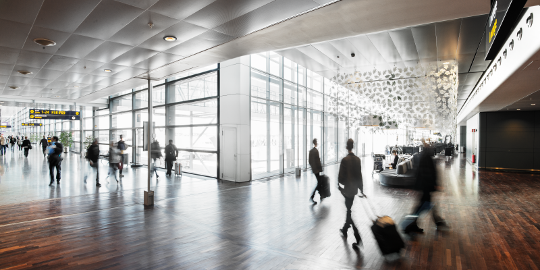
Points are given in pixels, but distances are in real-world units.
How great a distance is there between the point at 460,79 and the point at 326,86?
22.1 ft

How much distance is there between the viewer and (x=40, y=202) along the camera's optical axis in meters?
6.57

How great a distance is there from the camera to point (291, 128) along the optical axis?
1312 centimetres

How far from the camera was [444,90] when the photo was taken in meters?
9.97

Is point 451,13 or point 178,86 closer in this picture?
point 451,13

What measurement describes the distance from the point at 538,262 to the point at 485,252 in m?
0.57

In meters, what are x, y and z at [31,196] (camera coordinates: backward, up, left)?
(-7.19, -1.71, 6.62)

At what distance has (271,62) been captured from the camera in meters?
11.7

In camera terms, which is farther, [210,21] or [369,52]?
[369,52]

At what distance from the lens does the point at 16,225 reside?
4.95 metres

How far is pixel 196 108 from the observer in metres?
11.6

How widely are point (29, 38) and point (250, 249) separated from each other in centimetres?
582

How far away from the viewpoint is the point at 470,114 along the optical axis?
16594 mm

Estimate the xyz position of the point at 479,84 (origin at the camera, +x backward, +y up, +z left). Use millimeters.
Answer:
(-11383, 2238, -9205)

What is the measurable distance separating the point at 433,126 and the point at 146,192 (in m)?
19.5

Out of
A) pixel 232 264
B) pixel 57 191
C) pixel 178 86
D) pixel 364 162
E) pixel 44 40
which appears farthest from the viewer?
pixel 364 162

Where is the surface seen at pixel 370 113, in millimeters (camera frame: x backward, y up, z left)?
(-13570, 1149, -5284)

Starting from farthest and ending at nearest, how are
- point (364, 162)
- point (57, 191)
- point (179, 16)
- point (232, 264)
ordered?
1. point (364, 162)
2. point (57, 191)
3. point (179, 16)
4. point (232, 264)

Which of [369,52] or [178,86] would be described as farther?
[178,86]

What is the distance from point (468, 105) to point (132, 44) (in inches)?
712

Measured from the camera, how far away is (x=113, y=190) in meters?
8.16

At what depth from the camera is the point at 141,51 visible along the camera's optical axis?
592cm

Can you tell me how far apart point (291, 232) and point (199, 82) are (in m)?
8.74
